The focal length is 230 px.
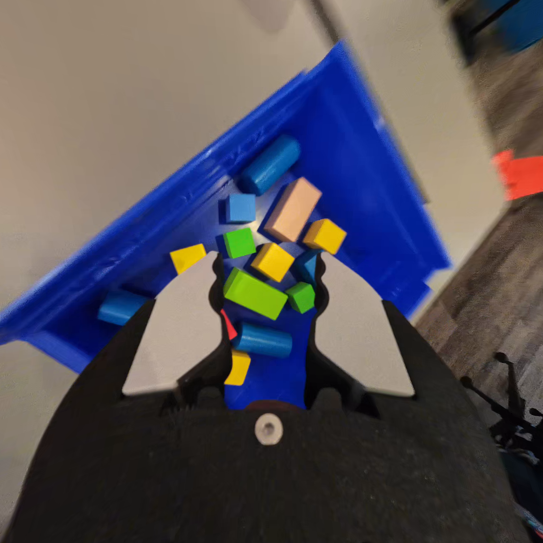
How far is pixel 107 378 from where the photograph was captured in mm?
62

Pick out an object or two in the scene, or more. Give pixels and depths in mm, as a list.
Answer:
- orange-yellow cube (324,235): 251 mm
- pale table (88,103): 192 mm
- small green cube (301,297): 255 mm

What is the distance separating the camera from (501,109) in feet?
4.465

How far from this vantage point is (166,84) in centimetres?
20.9

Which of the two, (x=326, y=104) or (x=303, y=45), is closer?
(x=326, y=104)

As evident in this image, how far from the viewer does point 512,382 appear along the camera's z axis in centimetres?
153.2

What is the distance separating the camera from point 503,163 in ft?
4.274

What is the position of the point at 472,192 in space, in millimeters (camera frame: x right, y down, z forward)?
(326, -128, 370)

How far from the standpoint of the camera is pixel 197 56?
0.214 m

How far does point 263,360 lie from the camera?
274mm

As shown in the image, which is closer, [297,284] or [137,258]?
[137,258]

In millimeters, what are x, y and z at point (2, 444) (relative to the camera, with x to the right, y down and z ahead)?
(-234, 150, 198)

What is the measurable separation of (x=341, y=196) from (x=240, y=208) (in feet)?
0.374

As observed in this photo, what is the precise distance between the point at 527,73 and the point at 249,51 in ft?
7.265

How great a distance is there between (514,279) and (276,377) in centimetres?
219.9

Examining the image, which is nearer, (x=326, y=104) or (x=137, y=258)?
(x=326, y=104)

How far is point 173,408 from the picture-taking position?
0.063 m

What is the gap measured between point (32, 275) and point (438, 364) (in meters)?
0.282
